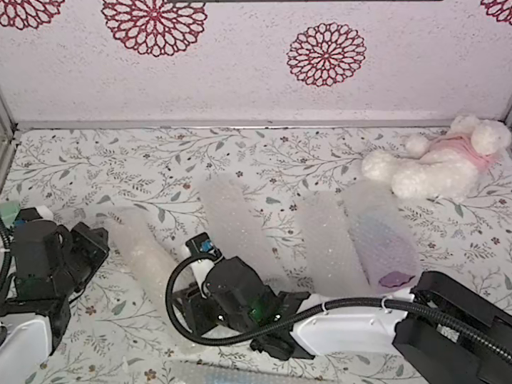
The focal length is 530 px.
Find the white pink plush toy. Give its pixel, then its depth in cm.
(438, 169), 101.0 cm
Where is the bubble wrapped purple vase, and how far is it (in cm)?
(384, 241), 93.0 cm
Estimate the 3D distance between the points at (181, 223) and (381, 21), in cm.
57.9
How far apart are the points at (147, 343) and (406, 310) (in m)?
0.52
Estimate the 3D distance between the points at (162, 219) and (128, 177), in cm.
13.6
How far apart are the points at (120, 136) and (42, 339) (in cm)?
66.5
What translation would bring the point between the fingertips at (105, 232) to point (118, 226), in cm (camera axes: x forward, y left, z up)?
9.4, 0.0, 0.1
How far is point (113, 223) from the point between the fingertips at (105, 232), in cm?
10.0
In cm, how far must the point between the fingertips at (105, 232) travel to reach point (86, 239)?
11.2
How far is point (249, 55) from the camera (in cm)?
114.5
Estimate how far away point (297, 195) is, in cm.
111.3
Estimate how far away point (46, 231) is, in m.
0.70
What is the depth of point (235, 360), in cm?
89.0
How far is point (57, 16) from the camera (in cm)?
106.1
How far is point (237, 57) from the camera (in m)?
1.15
